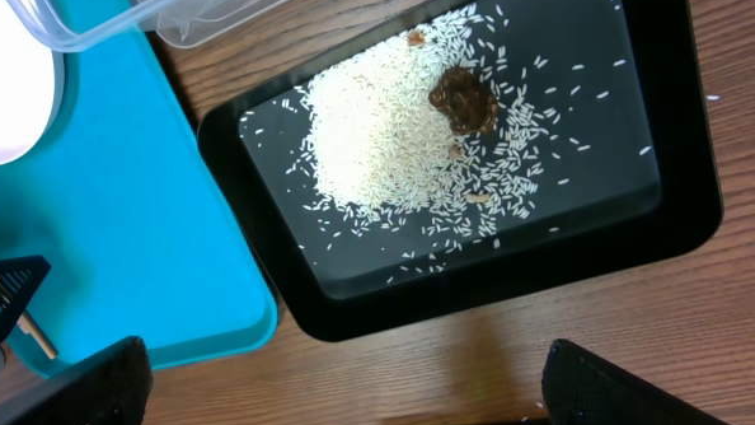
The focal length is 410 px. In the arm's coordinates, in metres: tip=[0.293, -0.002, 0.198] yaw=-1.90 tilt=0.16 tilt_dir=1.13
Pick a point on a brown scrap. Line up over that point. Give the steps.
Brown scrap: at (463, 98)
Going straight down, the gripper lands at: (394, 143)
Offset right in the picture: about 0.039 m
Offset up in the picture: about 0.033 m
Picture right, in the arm's axes = (cos(yaw), sin(yaw)) = (cos(-1.90), sin(-1.90)) = (-0.323, -0.946)
Picture up, in the arm's axes = (-sin(yaw), cos(yaw)) = (0.946, -0.323)
Move = offset right * picture right + offset up * picture up = 0.039 * (-0.323, -0.946) + 0.033 * (0.946, -0.323) = (0.019, -0.048) m
New position = tip + move = (0.293, -0.002) + (0.019, -0.048) = (0.312, -0.050) m
Distance to move = sqrt(0.019^2 + (-0.048)^2) = 0.052 m
Lined up to begin with (within 0.02 m)? 0.052 >= 0.02, so no
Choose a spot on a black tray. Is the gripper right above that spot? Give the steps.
Black tray: at (634, 225)
Going straight down, the gripper lands at: (394, 143)
Offset right in the picture: about 0.161 m
Offset up in the picture: about -0.048 m
Picture right, in the arm's axes = (cos(yaw), sin(yaw)) = (cos(-1.90), sin(-1.90)) = (-0.323, -0.946)
Picture up, in the arm's axes = (-sin(yaw), cos(yaw)) = (0.946, -0.323)
Move = offset right * picture right + offset up * picture up = 0.161 * (-0.323, -0.946) + (-0.048) * (0.946, -0.323) = (-0.097, -0.137) m
New position = tip + move = (0.293, -0.002) + (-0.097, -0.137) = (0.196, -0.139) m
Distance to move = sqrt((-0.097)^2 + (-0.137)^2) = 0.168 m
Lined up (within 0.02 m)? 0.168 >= 0.02, so no
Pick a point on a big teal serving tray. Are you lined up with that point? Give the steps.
Big teal serving tray: at (107, 202)
Going straight down, the gripper lands at: (394, 143)
Offset right in the picture: about -0.235 m
Offset up in the picture: about -0.061 m
Picture right, in the arm's axes = (cos(yaw), sin(yaw)) = (cos(-1.90), sin(-1.90)) = (-0.323, -0.946)
Picture up, in the arm's axes = (-sin(yaw), cos(yaw)) = (0.946, -0.323)
Move = offset right * picture right + offset up * picture up = -0.235 * (-0.323, -0.946) + (-0.061) * (0.946, -0.323) = (0.018, 0.242) m
New position = tip + move = (0.293, -0.002) + (0.018, 0.242) = (0.311, 0.240) m
Distance to move = sqrt(0.018^2 + 0.242^2) = 0.243 m
Lined up (within 0.02 m)? 0.243 >= 0.02, so no
